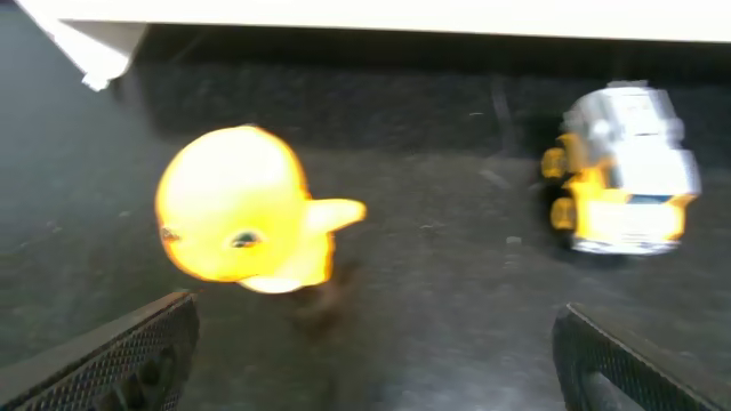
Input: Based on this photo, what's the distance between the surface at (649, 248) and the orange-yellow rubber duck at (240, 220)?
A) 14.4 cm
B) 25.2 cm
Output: B
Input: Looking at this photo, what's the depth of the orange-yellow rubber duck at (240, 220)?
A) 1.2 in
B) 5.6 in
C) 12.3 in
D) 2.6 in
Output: B
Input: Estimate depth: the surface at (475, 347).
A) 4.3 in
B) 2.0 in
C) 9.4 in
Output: C
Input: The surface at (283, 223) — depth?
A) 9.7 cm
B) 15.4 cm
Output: B
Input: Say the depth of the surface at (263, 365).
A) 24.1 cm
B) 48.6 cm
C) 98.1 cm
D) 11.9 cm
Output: A
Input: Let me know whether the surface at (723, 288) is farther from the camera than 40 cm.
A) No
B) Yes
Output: A
